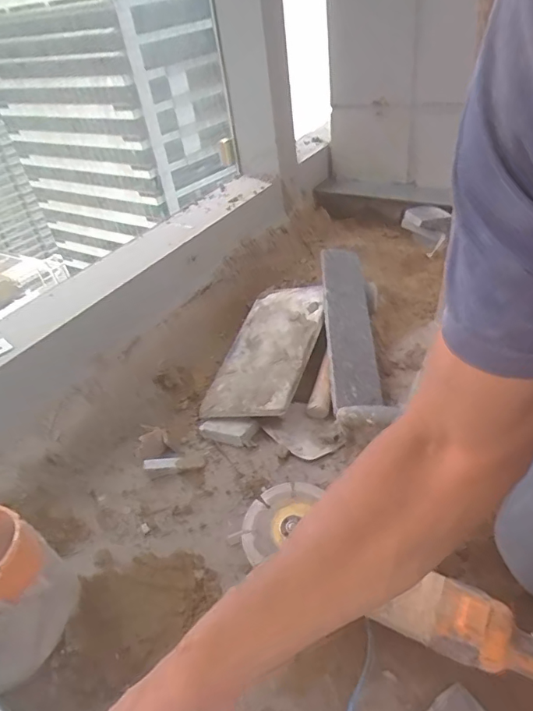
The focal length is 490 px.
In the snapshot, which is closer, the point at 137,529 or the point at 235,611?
the point at 235,611

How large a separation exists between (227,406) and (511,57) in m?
0.614

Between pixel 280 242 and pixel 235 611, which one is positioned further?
pixel 280 242

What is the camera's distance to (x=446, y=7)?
1.066m

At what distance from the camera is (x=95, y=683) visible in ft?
1.752

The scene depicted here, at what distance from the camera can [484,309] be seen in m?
0.243

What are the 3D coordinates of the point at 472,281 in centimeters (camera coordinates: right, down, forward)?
(10.3, -3.7, 24.5)

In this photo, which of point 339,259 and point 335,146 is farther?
point 335,146

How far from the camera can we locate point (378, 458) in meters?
0.343

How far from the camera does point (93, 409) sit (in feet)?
2.680

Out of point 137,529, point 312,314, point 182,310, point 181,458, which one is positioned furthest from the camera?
point 182,310

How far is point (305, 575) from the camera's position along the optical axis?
350 mm

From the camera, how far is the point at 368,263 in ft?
3.582

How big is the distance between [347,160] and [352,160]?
0.040 ft

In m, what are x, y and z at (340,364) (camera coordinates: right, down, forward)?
(0.118, 0.014, 0.774)

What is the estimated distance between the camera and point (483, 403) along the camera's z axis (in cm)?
27.4

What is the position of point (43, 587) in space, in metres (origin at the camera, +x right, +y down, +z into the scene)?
(-0.227, 0.235, 0.496)

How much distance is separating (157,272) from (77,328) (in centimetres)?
19.2

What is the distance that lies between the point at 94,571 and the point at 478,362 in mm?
555

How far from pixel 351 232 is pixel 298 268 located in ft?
0.637

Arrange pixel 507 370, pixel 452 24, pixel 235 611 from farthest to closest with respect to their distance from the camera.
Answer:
pixel 452 24, pixel 235 611, pixel 507 370

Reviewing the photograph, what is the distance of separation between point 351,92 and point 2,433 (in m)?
1.030

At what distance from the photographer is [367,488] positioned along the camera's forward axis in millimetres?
342
